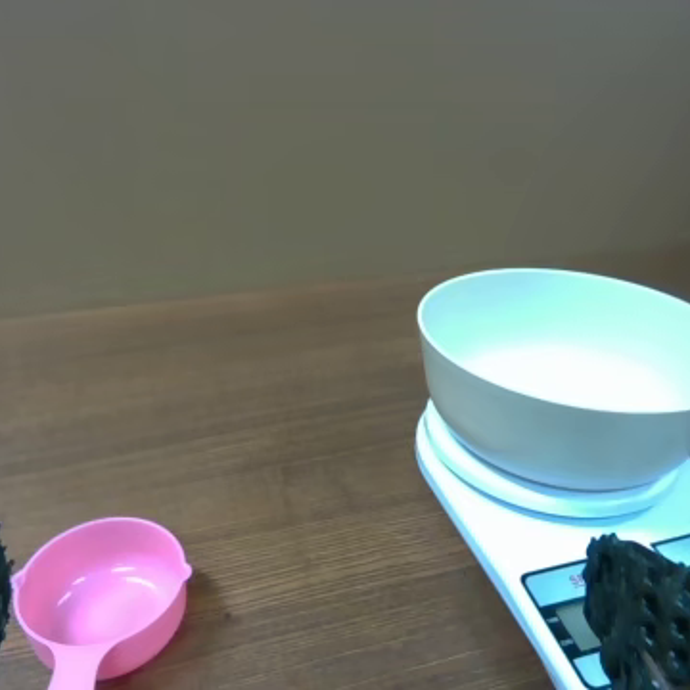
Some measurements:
Should someone behind the camera, looking the same way, grab the white bowl at (589, 374) with their left or right hand to avoid reaching across their body? right
If the robot turns its camera a little to the left, does the scale at (529, 524) move toward the middle of the view? no
